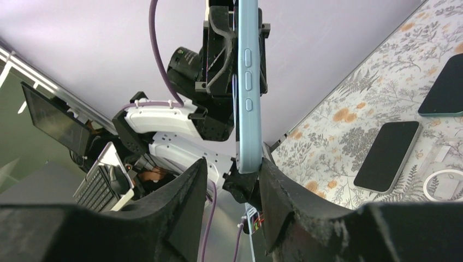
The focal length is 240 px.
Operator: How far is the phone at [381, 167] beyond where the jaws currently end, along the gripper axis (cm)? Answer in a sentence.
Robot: To be level with the phone at [381, 167], the gripper must still advance 13.5 cm.
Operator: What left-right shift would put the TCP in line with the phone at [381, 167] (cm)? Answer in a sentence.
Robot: Lining my fingers up with the phone at [381, 167] takes a sideways move of 25.9 cm to the right.
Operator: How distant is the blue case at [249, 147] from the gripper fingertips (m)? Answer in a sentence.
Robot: The straight-line distance between the gripper tips and the blue case at [249, 147] is 0.026 m.
